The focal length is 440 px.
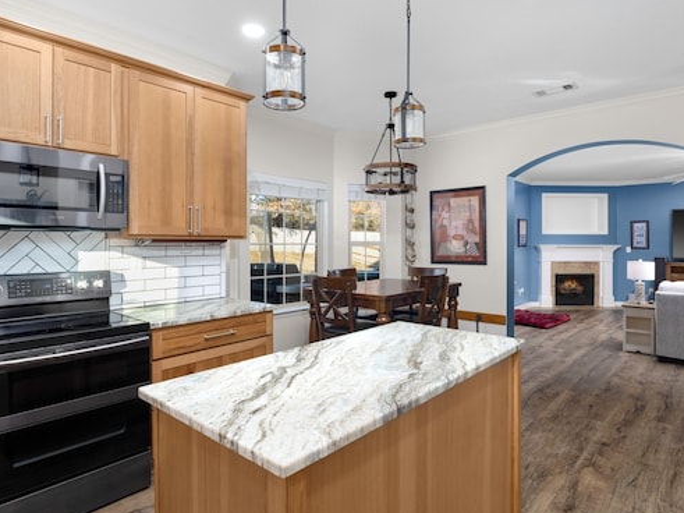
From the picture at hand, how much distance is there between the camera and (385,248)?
18.8 feet

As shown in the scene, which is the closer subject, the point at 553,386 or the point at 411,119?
the point at 411,119

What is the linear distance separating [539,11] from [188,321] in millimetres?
2751

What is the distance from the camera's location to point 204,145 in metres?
2.93

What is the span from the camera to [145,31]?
112 inches

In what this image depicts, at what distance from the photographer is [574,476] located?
252cm

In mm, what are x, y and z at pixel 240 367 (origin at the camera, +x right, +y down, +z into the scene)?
(-330, 357, 1430)

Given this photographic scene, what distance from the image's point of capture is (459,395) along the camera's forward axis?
1409 mm

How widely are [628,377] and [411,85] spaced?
136 inches

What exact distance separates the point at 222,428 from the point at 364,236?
4731mm

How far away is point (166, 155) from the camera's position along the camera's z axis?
8.98 ft

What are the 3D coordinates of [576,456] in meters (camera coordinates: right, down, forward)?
(1.42, 1.21, 2.75)

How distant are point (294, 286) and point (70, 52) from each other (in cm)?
307

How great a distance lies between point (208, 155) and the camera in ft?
9.70

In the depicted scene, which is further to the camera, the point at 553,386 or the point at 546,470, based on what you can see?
the point at 553,386

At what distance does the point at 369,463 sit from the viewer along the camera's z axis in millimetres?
1049

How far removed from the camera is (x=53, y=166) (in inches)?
88.9

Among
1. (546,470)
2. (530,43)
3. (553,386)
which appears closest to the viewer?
(546,470)

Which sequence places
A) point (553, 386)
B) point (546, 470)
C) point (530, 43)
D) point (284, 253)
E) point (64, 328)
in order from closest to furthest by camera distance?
point (64, 328) → point (546, 470) → point (530, 43) → point (553, 386) → point (284, 253)

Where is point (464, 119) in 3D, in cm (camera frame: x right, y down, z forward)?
(135, -151, 490)

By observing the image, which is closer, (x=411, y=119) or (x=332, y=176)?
(x=411, y=119)

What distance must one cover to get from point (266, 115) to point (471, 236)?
2.71 metres

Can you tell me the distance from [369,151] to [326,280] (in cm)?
241
